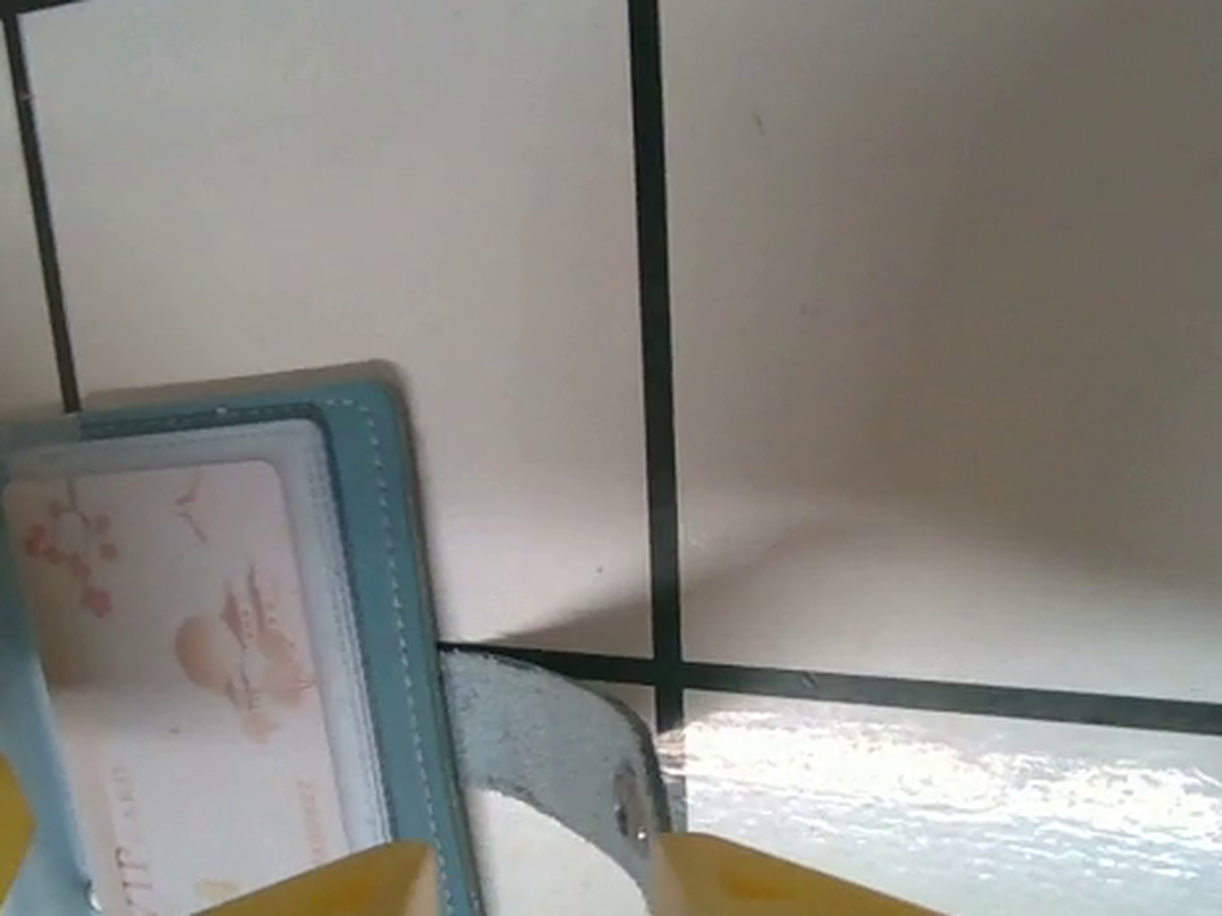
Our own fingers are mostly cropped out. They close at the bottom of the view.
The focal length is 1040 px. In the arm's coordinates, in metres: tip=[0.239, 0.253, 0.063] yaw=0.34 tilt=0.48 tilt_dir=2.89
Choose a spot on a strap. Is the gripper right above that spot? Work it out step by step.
Strap: at (561, 752)
Where the gripper would land: (692, 690)
Error right in the image ≈ -0.020 m
Error up in the image ≈ -0.012 m
Image right, in the arm's axes = (cos(yaw), sin(yaw)) = (cos(0.34), sin(0.34)) = (0.943, 0.333)
Image up, in the arm's axes = (-sin(yaw), cos(yaw)) = (-0.333, 0.943)
Move = error right · image right + error up · image up = -0.020 · (0.943, 0.333) + (-0.012) · (-0.333, 0.943) = (-0.015, -0.018) m
Goal = tip + move = (0.239, 0.253) + (-0.015, -0.018) = (0.224, 0.235) m
Length of the move = √((-0.015)² + (-0.018)²) = 0.023 m
Lined up (within 0.02 m)? 0.023 ≥ 0.02, so no
